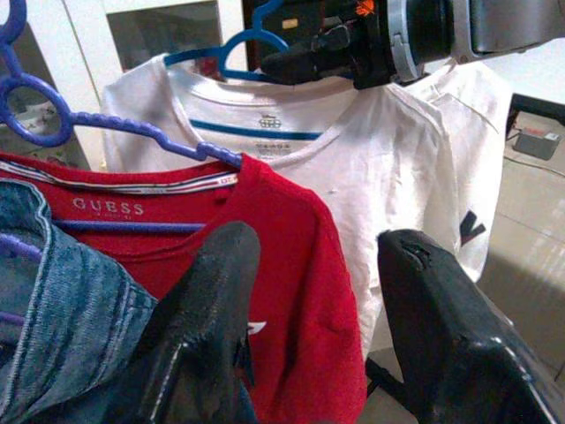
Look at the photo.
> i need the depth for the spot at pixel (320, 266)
Maybe 25.6 centimetres.
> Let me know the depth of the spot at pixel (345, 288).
It's 26.8 centimetres away.
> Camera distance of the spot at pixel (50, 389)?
Its depth is about 16.7 centimetres.
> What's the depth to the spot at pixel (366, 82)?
Somewhere near 25.4 centimetres.
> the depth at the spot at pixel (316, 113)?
I'd say 32.1 centimetres.
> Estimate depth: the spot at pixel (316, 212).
23.8 centimetres or so.
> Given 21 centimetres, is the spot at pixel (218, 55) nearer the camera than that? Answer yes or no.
No
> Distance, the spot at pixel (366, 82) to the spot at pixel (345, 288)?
Estimated: 14.9 centimetres.
